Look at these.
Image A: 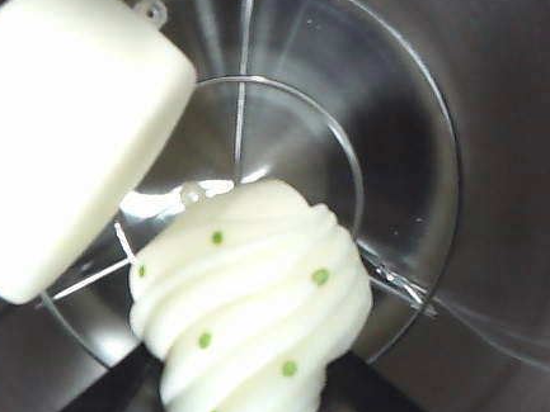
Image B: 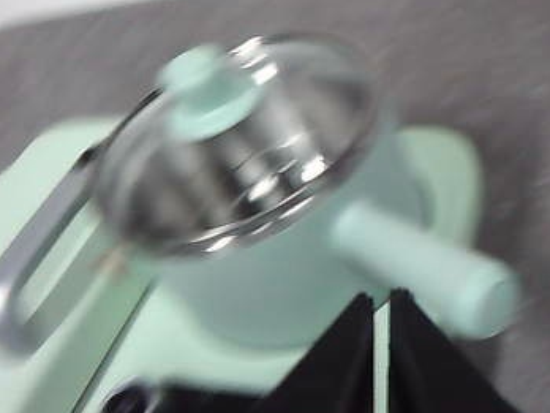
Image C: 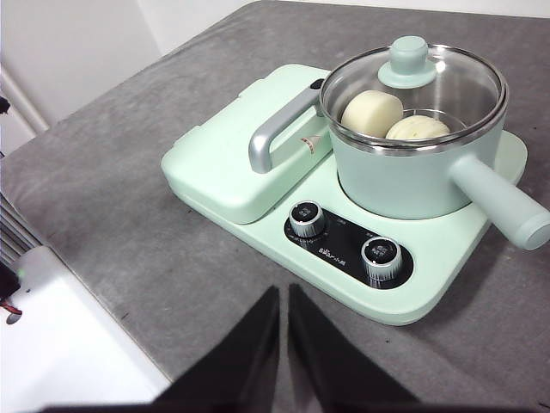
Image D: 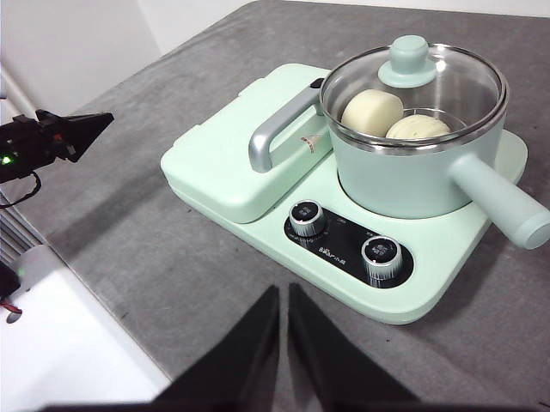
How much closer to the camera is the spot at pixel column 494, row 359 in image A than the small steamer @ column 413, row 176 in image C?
18.1 centimetres
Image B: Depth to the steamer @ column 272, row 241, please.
31.5 centimetres
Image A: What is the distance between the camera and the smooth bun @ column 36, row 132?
9.4 centimetres
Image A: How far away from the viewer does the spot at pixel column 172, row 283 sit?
10.6 centimetres
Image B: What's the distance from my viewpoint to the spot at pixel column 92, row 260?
42.8 centimetres
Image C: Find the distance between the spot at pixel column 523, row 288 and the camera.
35.3 centimetres
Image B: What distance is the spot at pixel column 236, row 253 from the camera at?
31.8 centimetres
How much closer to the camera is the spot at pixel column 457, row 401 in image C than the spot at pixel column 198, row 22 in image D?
97.4 centimetres
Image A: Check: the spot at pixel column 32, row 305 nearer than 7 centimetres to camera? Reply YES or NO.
NO
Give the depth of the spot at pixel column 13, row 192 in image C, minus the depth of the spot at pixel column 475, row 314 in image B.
40.5 centimetres
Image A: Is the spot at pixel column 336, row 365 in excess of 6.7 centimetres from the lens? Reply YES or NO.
YES
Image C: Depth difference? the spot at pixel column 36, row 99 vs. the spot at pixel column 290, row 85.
81.4 centimetres
